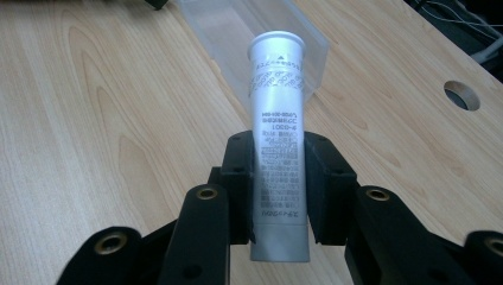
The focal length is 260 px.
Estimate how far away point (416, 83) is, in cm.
32.8
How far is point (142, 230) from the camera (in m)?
0.190
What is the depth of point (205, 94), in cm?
26.0
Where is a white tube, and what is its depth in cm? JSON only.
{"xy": [279, 147], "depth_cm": 9.6}
